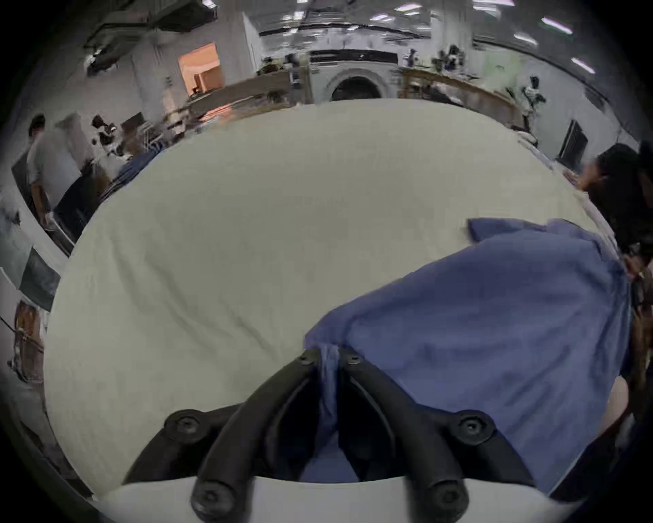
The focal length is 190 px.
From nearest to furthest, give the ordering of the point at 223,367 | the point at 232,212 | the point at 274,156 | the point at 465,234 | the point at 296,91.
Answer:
the point at 223,367
the point at 465,234
the point at 232,212
the point at 274,156
the point at 296,91

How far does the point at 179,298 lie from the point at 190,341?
4.9 centimetres

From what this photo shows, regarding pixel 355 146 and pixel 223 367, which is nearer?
pixel 223 367

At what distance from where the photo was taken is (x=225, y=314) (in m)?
0.141

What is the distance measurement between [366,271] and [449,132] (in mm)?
494

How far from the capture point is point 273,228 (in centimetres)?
19.0

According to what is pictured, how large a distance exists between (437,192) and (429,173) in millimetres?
48

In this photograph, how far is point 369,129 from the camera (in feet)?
1.159

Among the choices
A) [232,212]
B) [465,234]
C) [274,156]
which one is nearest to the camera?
[465,234]

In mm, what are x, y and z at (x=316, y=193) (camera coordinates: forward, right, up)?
(218, -12, 80)

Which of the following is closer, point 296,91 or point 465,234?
point 465,234

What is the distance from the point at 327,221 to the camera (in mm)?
190

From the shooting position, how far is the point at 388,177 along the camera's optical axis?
23.1 centimetres

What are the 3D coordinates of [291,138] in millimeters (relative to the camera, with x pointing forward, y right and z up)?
(344, -73, 256)

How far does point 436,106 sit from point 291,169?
0.839 meters

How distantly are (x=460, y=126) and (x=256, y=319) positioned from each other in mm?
716

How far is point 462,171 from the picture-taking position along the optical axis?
0.245 metres

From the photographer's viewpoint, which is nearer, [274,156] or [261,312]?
[261,312]

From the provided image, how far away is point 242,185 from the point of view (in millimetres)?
246

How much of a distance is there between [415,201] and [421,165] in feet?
0.331

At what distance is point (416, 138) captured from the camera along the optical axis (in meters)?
0.318

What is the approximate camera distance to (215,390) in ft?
0.350

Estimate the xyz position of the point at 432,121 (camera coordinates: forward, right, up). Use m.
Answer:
(0.415, 0.310, 0.413)
